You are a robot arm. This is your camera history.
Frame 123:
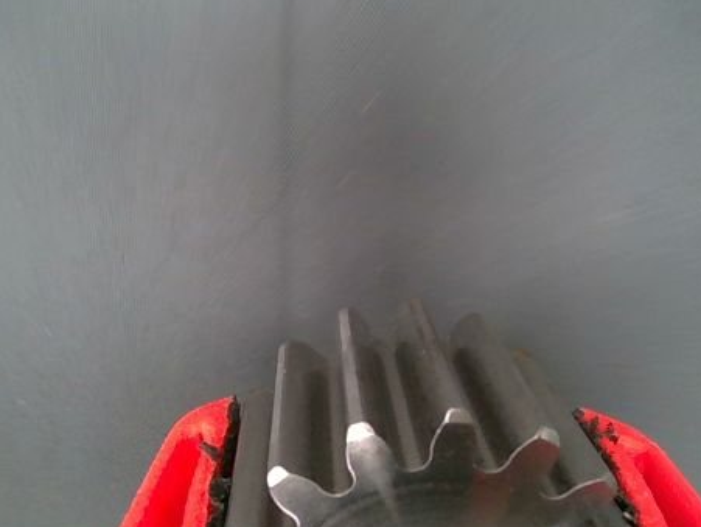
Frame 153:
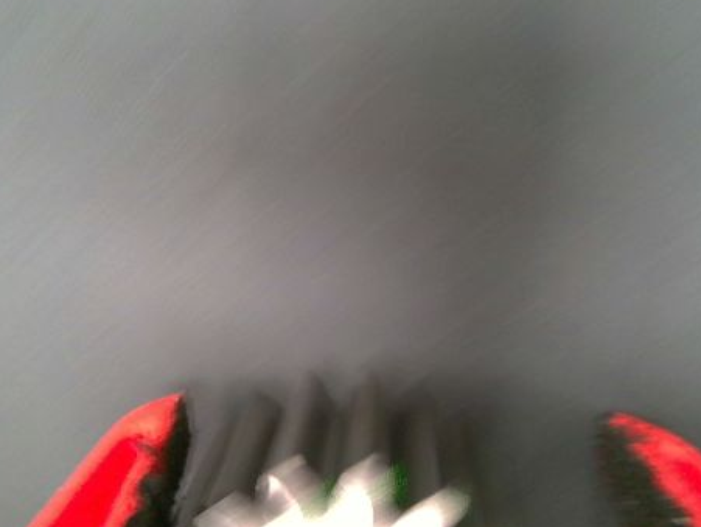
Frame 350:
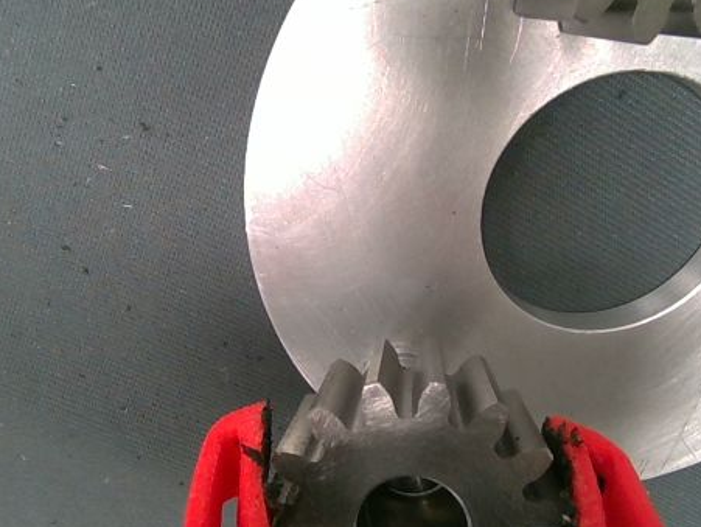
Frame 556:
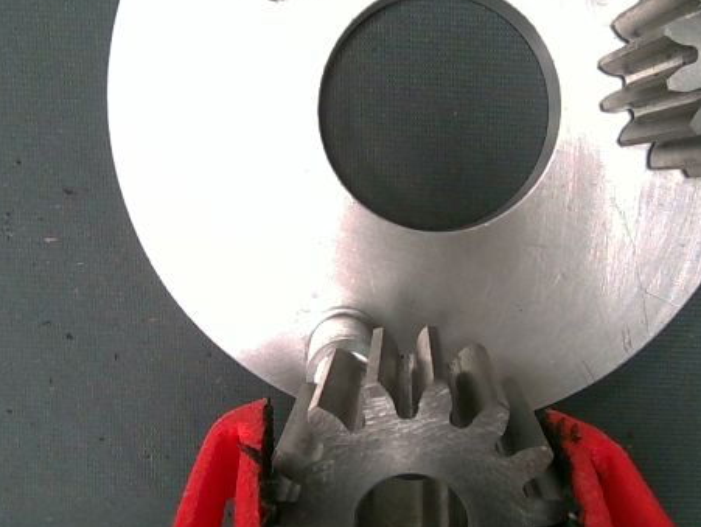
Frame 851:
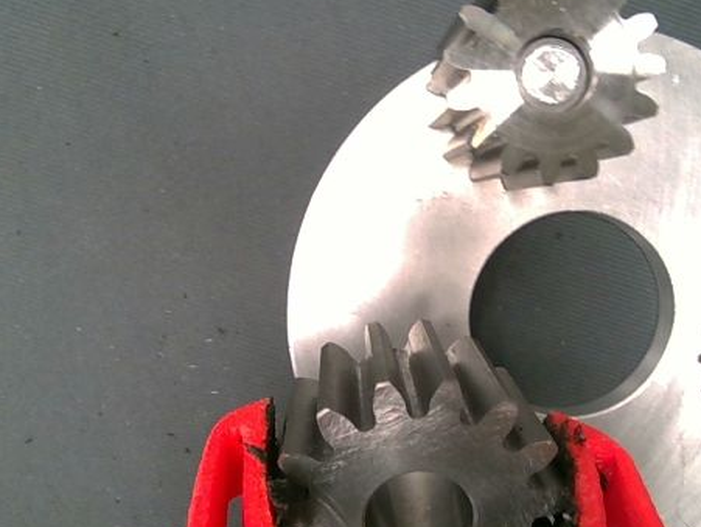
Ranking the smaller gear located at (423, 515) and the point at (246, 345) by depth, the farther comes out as the point at (246, 345).
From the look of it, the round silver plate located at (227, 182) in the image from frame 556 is 130 mm from the camera.
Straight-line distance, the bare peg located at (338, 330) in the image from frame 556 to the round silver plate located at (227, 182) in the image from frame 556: 39 mm.
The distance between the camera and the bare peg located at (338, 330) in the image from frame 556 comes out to 129 mm.
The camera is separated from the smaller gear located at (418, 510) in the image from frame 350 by 85 mm.
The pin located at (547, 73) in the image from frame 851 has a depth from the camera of 118 mm.
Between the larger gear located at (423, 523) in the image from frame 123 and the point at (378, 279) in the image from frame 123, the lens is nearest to the larger gear located at (423, 523) in the image from frame 123.
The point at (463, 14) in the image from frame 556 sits 134 mm from the camera.
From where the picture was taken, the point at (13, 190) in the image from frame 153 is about 95 mm away.
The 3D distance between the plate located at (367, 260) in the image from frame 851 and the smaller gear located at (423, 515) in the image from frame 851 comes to 74 mm.
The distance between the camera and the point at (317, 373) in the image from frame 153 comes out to 99 mm.
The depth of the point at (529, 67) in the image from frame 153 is 83 mm.
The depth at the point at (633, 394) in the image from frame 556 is 145 mm.
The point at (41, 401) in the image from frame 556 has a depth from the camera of 141 mm.
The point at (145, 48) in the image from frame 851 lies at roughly 148 mm from the camera.
